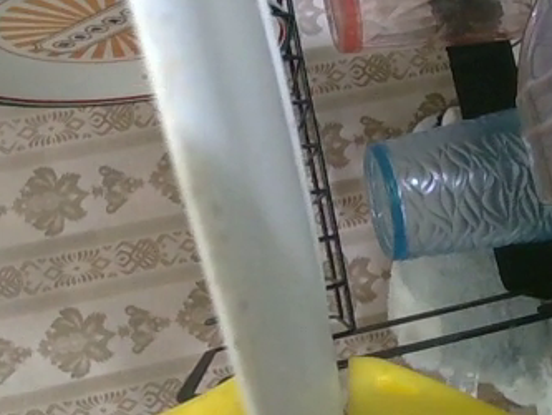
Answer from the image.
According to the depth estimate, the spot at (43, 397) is 660 mm from the camera.
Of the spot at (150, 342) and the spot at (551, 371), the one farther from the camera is the spot at (150, 342).
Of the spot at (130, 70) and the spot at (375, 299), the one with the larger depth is the spot at (375, 299).
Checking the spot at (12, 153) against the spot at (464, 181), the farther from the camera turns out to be the spot at (12, 153).
